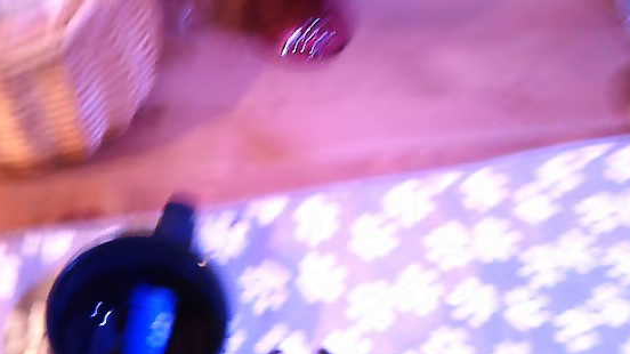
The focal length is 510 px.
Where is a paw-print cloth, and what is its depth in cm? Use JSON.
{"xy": [473, 289], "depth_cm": 37.1}
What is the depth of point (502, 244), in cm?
38.8
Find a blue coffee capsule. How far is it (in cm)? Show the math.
Pixel: (151, 320)
Edge pixels: (127, 326), (171, 333)
Apparent size = sqrt((171 - 127)^2 + (333 - 326)^2) = 45 px
Actual size: about 2.4 cm
Distance from the camera = focal length * actual size / apparent size = 510 * 2.4 / 45 = 27.2 cm
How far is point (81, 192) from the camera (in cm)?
34.1
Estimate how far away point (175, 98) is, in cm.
37.8
